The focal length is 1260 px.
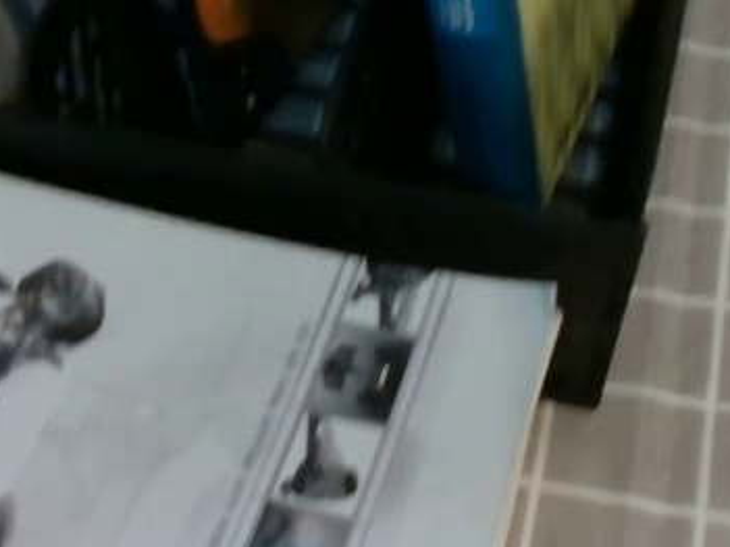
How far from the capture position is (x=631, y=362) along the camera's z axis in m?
0.392

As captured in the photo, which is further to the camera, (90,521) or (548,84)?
(548,84)

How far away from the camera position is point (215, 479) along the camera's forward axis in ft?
0.945

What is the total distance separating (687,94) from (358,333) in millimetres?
212

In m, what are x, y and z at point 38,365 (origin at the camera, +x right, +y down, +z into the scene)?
(-0.079, 0.022, 0.307)

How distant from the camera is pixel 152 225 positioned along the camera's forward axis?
33.0 centimetres

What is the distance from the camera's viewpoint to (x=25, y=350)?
0.310 m

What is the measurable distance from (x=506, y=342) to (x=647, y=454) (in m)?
0.097

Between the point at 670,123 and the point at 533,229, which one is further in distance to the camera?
the point at 670,123

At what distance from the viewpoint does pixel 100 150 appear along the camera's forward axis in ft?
1.085

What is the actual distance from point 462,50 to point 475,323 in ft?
0.285

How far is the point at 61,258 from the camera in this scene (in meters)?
0.325

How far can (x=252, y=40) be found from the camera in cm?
42.5

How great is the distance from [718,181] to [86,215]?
0.221 metres

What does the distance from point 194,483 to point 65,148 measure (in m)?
0.100

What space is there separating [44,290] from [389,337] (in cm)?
8.8

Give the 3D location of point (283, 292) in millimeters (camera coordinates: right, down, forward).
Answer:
(-20, 5, 315)

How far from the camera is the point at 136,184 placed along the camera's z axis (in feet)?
1.102

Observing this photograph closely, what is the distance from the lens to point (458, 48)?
1.152 ft

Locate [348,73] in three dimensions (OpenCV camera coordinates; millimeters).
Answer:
(-4, -51, 332)

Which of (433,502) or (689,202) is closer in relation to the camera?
(433,502)
